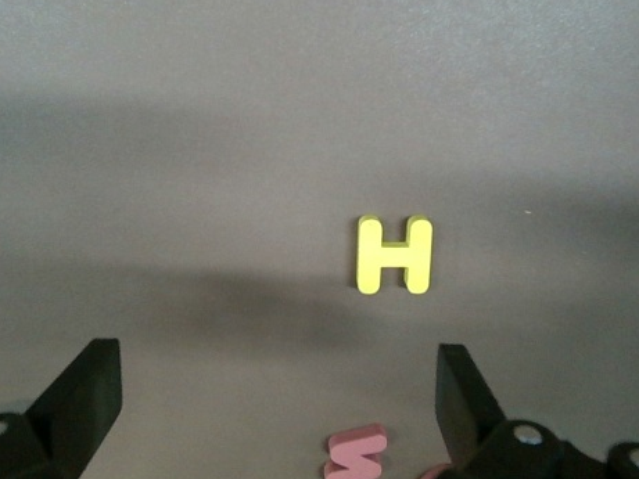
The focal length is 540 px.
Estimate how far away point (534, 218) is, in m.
0.223
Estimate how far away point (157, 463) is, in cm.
23.6
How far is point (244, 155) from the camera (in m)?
0.213
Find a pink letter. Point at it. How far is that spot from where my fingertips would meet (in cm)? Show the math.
Where the fingertips would meet: pixel (279, 369), depth ≈ 16.4 cm
Pink letter: pixel (355, 461), depth ≈ 23.3 cm
Forward = object depth − fingertip depth = 23.3 − 16.4 = 6.9 cm
Right of the fingertips ≈ 2.9 cm
Down from the fingertips ≈ 6.7 cm
Total distance = √(forward² + right² + down²) = √(6.9² + 2.9² + 6.7²) = 10.0 cm
